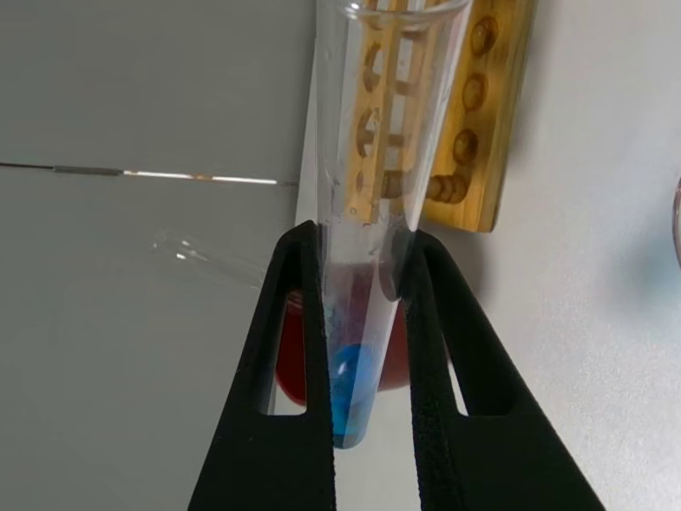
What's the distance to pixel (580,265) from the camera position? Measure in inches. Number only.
10.8

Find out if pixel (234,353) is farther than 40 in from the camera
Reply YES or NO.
NO

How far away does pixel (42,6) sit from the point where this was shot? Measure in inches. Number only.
14.3

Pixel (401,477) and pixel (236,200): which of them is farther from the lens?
pixel (236,200)

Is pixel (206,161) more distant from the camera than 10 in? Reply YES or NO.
YES

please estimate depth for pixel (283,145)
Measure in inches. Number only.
19.2

